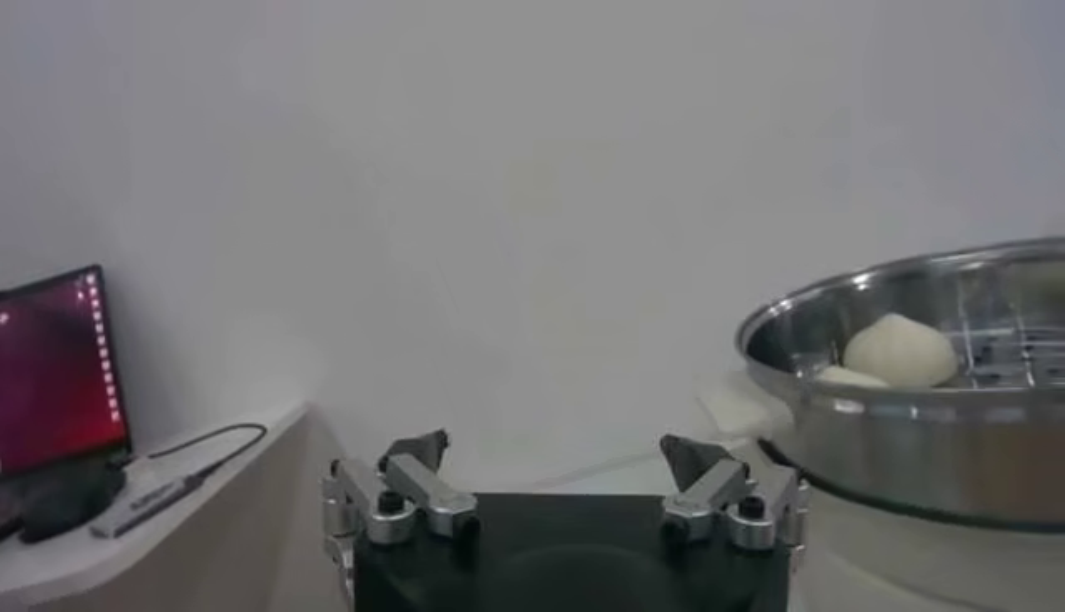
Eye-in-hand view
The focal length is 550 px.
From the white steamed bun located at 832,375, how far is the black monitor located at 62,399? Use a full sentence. The distance separating the white steamed bun located at 832,375 and the black monitor located at 62,399 is roughly 34.3 inches.
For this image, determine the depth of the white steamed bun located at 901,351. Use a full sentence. The depth at the white steamed bun located at 901,351 is 16.3 inches.
